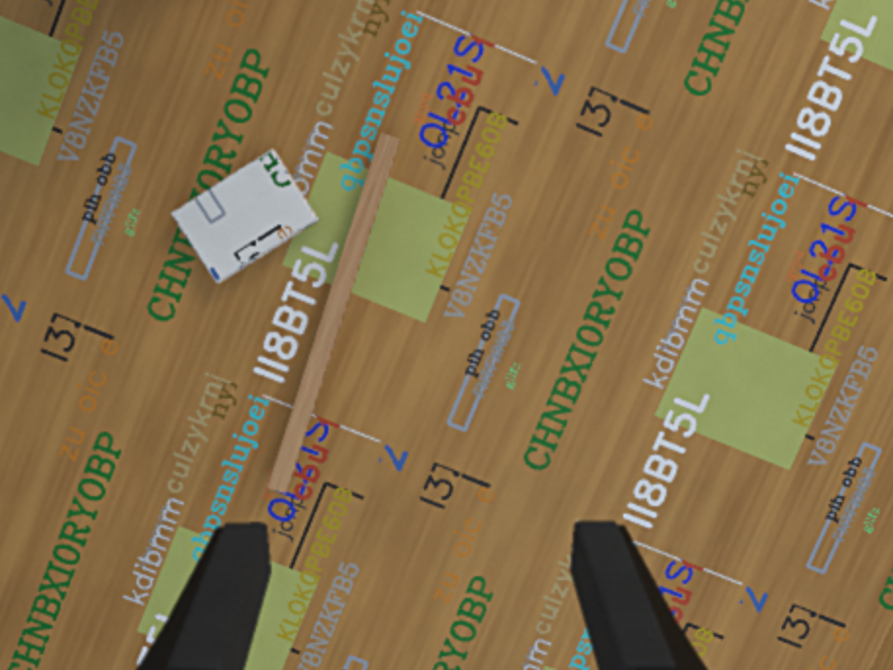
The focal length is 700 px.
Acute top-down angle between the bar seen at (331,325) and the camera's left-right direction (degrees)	72
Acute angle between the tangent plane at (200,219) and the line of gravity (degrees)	90
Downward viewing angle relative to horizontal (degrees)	82
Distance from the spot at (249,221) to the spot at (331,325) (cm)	6
